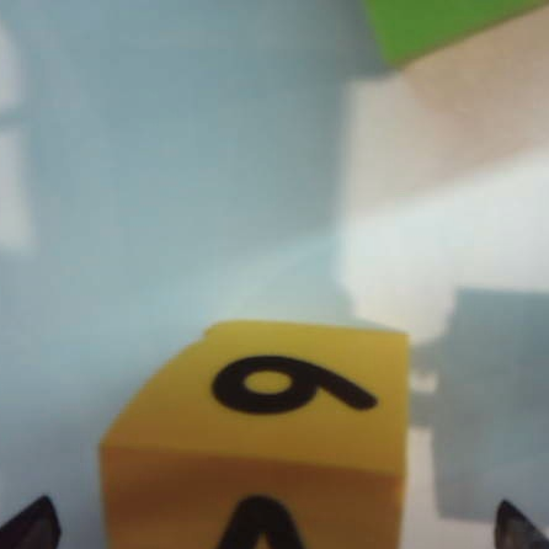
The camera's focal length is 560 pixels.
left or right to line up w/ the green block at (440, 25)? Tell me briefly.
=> Right, no doubt.
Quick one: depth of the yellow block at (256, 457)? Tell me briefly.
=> It's about 8.5 centimeters away.
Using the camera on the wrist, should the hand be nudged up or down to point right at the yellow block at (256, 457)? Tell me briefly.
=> Nudge it up.
